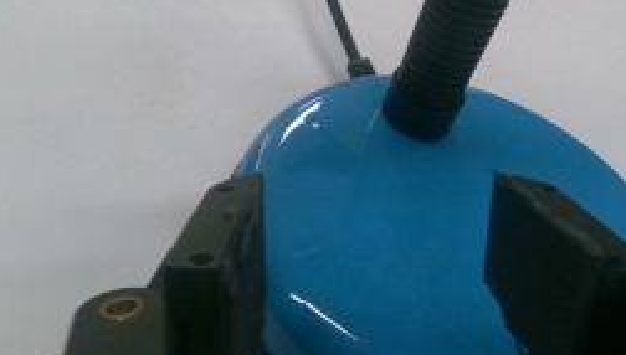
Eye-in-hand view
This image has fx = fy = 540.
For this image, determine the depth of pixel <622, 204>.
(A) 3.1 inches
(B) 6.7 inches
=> (B) 6.7 inches
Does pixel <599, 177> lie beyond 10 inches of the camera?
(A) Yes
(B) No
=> (B) No
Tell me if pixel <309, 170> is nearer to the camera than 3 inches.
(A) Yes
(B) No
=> (B) No
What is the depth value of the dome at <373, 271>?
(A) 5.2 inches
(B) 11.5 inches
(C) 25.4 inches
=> (A) 5.2 inches
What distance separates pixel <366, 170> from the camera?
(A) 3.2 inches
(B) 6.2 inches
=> (B) 6.2 inches
